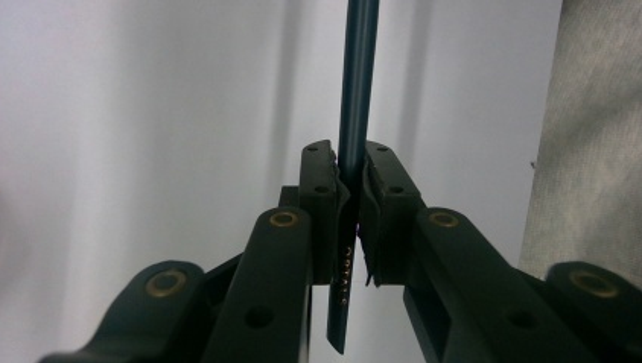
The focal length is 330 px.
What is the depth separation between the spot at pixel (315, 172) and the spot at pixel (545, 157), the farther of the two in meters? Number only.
0.099
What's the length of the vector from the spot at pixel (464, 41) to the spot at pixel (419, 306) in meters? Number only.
0.138
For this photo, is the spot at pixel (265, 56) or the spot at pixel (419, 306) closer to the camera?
spot at pixel (419, 306)
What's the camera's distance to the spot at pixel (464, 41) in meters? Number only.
0.161
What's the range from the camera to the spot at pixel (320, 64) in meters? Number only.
0.159
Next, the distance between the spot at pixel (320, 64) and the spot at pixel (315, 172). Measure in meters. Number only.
0.087
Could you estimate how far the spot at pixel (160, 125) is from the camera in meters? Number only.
0.158
